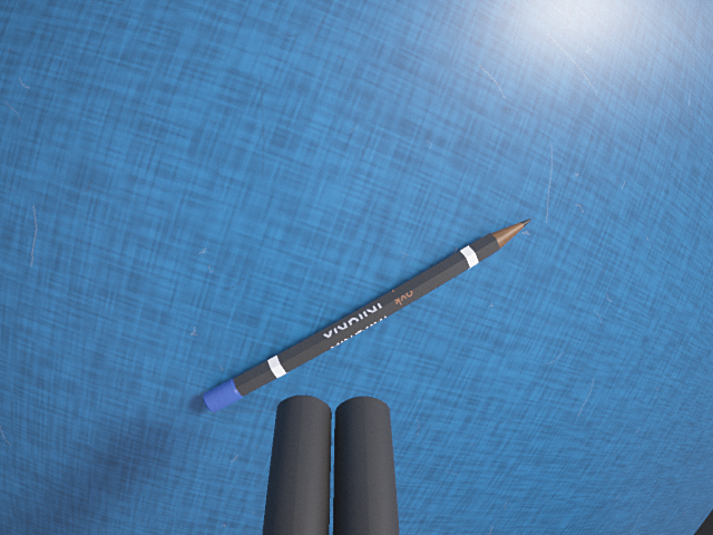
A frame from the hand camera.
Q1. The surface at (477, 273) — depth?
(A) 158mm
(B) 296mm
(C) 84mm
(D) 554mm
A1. A

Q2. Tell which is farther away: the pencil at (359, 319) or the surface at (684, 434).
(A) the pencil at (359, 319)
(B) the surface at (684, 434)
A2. B

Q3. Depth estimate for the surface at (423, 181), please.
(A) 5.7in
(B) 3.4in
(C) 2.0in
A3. A

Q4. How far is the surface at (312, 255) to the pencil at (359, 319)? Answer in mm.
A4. 26mm

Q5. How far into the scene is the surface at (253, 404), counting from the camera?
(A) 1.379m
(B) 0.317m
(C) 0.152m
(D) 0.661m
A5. C

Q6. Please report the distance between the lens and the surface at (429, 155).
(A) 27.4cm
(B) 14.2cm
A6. B

